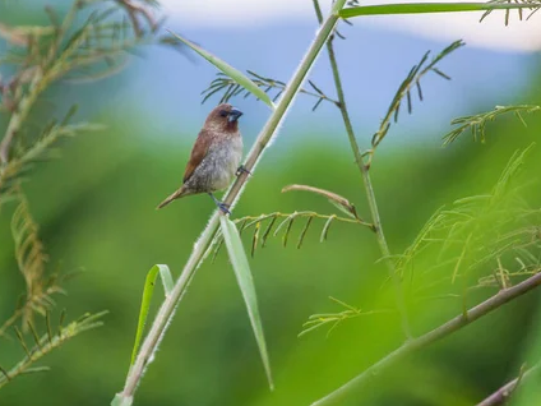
1. Determine whether the green foliage at 246,287 is narrower than 0.03 m. Format: JSON
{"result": true}
2. I need the actual distance from the long narrow leaf at 433,7 to the green foliage at 246,287, not the on-screen one. Measure in m. Format: JSON
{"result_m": 0.28}
3. The length of the green foliage at 246,287 is what (m)? Format: JSON
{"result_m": 0.15}
